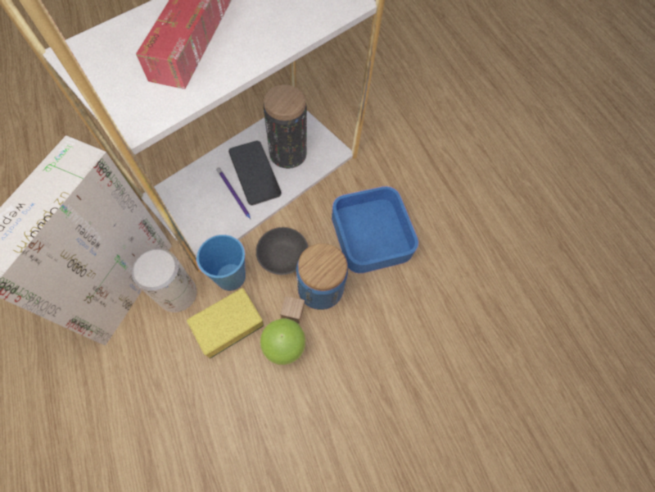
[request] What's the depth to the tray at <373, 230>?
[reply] 30.4 inches
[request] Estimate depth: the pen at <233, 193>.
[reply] 30.5 inches
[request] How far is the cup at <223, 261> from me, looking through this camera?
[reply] 28.0 inches
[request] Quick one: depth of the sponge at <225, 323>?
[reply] 25.6 inches
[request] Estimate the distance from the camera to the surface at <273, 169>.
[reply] 32.0 inches
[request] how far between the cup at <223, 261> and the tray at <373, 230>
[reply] 11.1 inches
